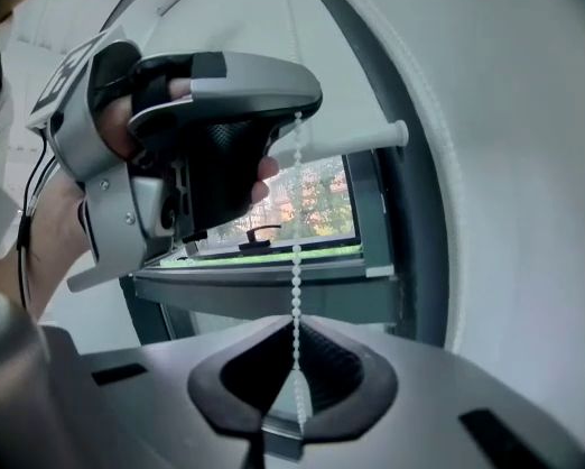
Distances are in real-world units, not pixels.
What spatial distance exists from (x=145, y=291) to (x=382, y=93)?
693mm

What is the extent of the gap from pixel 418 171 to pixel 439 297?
0.405 feet

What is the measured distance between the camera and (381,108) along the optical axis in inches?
5.35

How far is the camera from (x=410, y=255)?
14.8 cm

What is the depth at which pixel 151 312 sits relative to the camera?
0.469 meters

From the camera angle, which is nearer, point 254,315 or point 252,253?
point 254,315

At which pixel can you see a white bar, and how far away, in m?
(355, 140), 0.144 m

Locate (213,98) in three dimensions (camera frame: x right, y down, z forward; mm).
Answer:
(-51, -87, 86)

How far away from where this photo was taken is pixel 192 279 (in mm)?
298

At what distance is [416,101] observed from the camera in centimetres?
11.8

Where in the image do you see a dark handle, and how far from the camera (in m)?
(253, 244), 0.520 m

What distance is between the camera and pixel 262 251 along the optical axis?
0.515 meters

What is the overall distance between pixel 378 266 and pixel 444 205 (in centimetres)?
9.5

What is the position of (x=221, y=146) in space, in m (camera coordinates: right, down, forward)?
(-0.058, -0.071, 0.122)

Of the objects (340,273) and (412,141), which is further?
(340,273)

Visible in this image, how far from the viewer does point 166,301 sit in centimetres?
36.9

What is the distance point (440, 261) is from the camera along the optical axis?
0.413ft

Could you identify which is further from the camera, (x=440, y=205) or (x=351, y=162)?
(x=351, y=162)

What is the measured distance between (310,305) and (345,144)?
20.8 cm
